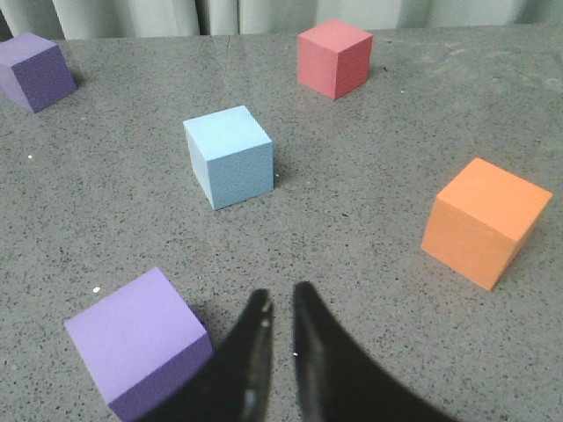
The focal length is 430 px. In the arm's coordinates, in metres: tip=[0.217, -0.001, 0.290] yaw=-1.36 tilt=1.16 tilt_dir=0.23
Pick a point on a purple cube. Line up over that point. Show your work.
Purple cube: at (142, 343)
Spot straight below the gripper: (289, 319)
Offset right in the picture: about -0.086 m
Offset up in the picture: about 0.057 m, ignoring height (the point only appears below the landing spot because of the viewpoint)
Picture right, in the arm's axes = (cos(yaw), sin(yaw)) = (cos(-1.36), sin(-1.36)) = (0.209, -0.978)
Picture up, in the arm's axes = (-sin(yaw), cos(yaw)) = (0.978, 0.209)
Move = offset right * picture right + offset up * picture up = -0.086 * (0.209, -0.978) + 0.057 * (0.978, 0.209) = (0.038, 0.096) m
New position = tip + move = (0.217, -0.001) + (0.038, 0.096) = (0.255, 0.095) m
Length of the move = sqrt(0.038^2 + 0.096^2) = 0.103 m
Already lined up (within 0.02 m)? 0.103 >= 0.02, so no
